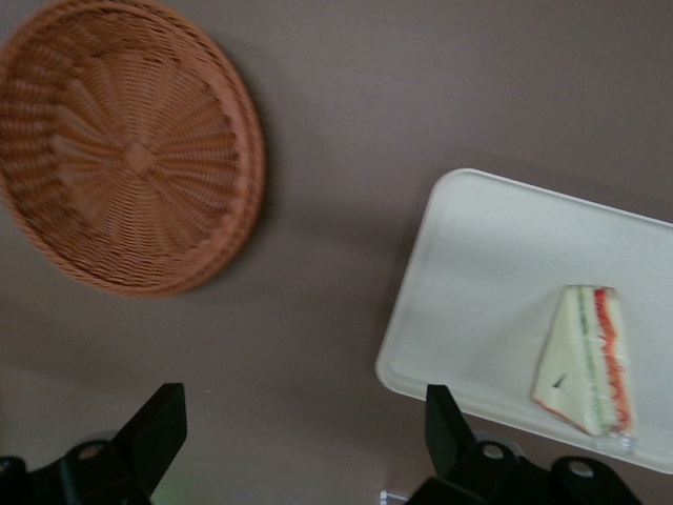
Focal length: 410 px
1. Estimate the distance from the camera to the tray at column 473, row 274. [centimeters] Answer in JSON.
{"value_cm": 43.1}
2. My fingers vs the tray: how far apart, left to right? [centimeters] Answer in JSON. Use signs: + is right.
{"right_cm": 15.6}
